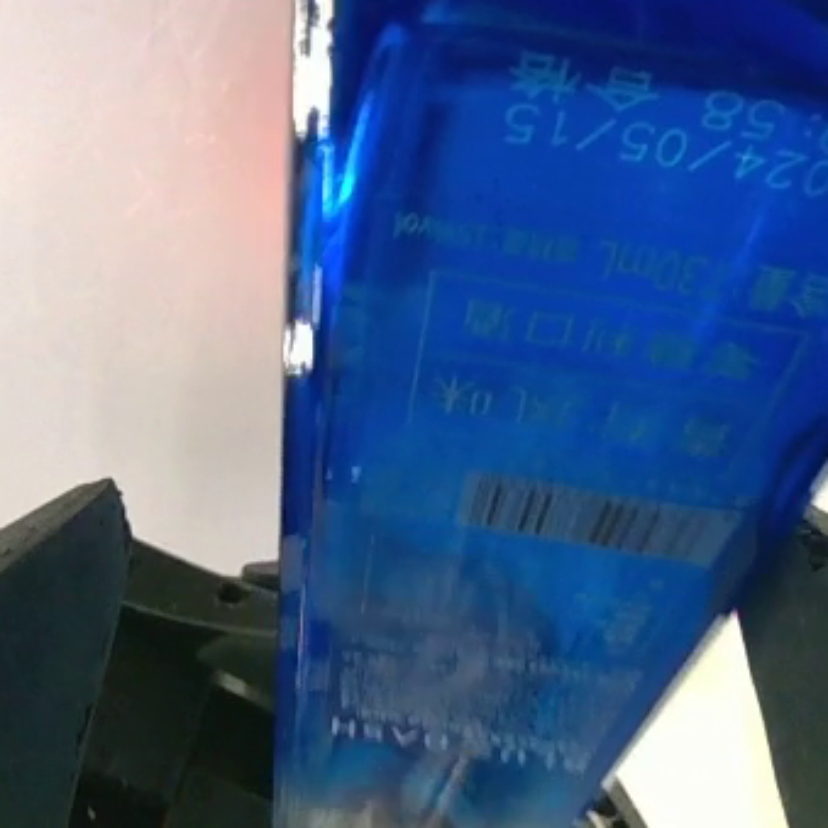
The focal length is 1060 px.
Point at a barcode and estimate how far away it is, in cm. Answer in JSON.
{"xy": [543, 511], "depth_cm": 11.4}
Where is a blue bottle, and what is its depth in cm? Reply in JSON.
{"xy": [709, 30], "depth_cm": 7.1}
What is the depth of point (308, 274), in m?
0.091
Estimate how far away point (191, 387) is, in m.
0.873
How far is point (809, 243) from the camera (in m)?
0.084
